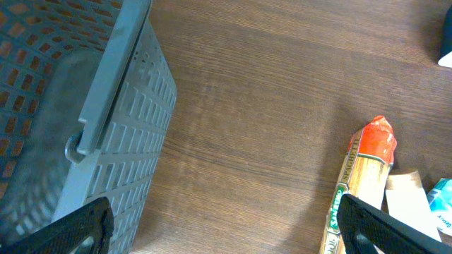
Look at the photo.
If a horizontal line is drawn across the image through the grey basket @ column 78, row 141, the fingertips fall below it.
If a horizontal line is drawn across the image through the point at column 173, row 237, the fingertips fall above it.
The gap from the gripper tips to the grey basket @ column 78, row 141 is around 4.4 inches.
